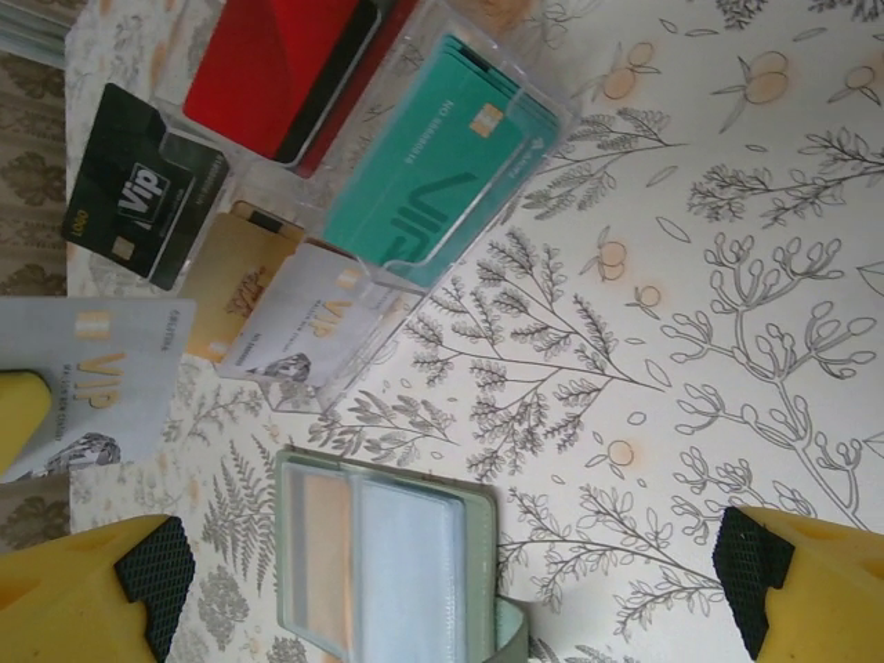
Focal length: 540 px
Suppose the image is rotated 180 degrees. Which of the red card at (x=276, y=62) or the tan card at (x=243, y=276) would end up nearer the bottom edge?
the red card

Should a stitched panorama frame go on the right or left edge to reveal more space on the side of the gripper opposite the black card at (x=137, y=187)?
right

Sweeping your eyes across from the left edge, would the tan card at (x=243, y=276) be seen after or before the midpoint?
before

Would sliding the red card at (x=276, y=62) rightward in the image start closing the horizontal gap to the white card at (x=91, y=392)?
no

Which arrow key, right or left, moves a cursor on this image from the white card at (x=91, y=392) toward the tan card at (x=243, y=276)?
right

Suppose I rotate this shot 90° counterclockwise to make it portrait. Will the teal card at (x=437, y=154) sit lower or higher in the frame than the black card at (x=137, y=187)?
higher

